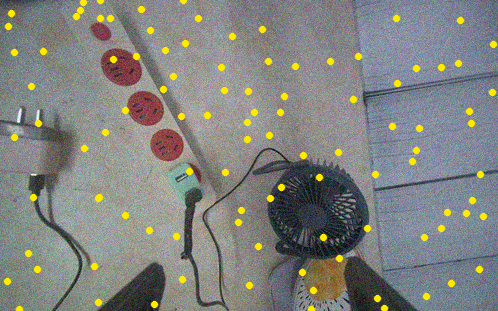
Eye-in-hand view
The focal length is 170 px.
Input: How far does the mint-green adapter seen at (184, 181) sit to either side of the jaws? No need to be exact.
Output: Left: 66 mm.
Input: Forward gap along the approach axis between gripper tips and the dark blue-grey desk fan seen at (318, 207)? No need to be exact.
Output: About 121 mm.
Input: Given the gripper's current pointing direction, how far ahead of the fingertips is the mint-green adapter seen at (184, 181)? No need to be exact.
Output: About 91 mm.
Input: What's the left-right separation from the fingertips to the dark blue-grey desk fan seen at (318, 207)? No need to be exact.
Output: Right: 92 mm.
